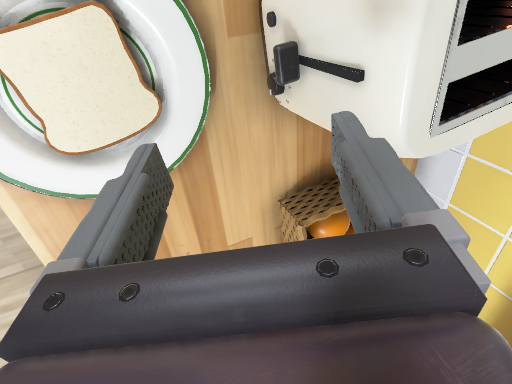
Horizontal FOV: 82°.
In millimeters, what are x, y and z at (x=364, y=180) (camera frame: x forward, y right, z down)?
(98, 36, -4)

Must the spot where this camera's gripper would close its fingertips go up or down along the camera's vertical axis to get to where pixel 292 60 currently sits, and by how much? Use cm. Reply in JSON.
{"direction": "up", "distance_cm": 9.4}

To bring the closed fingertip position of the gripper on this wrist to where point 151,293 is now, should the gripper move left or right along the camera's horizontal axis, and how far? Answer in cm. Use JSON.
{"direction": "left", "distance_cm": 1.8}

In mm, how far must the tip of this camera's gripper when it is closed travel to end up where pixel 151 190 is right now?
51

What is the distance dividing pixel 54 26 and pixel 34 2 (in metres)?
0.022

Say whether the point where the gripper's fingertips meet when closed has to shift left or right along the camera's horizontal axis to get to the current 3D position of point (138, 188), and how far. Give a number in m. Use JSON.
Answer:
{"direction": "left", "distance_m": 0.042}

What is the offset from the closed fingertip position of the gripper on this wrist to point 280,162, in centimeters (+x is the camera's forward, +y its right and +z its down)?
(27.0, 4.0, -2.2)

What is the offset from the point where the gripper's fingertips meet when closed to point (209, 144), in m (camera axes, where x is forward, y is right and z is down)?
(0.208, -0.052, -0.038)

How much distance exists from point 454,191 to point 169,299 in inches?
22.96

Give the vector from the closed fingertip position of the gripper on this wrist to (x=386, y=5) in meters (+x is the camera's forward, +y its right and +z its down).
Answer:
(0.023, 0.082, -0.090)

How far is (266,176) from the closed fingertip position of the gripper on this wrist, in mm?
273

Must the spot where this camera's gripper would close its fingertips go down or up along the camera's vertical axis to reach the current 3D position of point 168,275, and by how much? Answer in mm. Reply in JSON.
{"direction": "down", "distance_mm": 39}

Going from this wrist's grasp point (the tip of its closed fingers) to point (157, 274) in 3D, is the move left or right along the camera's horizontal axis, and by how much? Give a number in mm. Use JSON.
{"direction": "left", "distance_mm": 18}

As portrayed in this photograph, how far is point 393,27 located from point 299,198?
29.2 cm

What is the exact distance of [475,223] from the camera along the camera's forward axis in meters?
0.498

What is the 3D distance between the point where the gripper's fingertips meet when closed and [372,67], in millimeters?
116

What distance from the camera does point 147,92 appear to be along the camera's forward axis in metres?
0.285

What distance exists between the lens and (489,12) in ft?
0.791

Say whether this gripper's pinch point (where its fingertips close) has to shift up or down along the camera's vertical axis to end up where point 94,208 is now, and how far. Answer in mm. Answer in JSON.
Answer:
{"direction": "down", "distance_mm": 27}

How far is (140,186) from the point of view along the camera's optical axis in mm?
119
